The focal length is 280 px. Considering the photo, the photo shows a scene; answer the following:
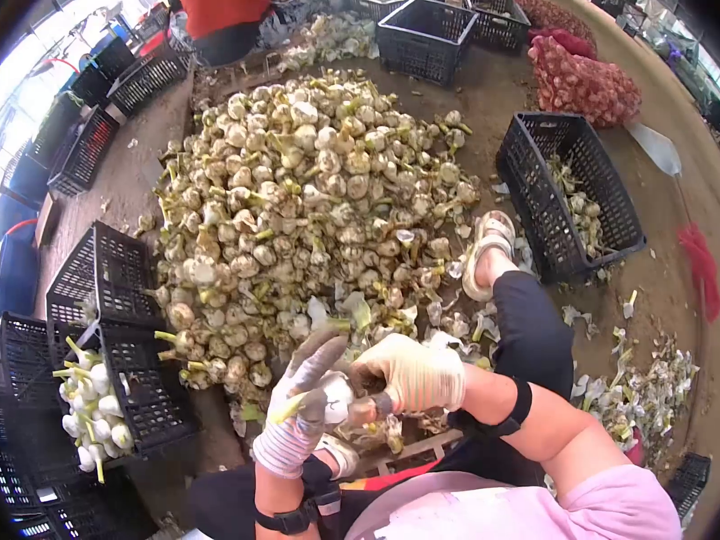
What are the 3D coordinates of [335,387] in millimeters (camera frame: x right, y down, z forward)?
(-24, 115, 253)

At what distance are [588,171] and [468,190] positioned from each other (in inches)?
17.63

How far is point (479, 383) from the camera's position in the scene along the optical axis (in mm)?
241

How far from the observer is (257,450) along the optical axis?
224 mm

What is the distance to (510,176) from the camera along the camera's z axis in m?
0.705

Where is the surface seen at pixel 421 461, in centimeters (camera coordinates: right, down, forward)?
(15.2, 47.5, 55.7)

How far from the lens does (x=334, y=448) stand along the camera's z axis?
1.780 feet

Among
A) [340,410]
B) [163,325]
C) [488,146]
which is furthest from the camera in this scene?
[488,146]

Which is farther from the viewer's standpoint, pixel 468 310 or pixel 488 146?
pixel 488 146

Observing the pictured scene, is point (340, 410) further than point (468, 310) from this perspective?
No

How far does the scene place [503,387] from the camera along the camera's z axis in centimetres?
23.6

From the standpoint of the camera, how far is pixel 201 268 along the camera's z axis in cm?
51.0

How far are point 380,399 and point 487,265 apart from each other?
0.477m

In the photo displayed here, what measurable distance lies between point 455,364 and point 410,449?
0.461 m

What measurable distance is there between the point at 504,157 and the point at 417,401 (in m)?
0.756

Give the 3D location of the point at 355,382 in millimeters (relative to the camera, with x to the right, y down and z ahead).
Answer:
(-5, 110, 254)

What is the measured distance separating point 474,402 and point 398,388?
86 millimetres

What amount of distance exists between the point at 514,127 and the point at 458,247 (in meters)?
0.378

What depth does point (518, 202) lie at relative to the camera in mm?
704

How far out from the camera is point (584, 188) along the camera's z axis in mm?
638

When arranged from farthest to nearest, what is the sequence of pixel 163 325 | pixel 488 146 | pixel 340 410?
pixel 488 146 > pixel 163 325 > pixel 340 410

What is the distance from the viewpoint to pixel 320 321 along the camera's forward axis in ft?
2.047
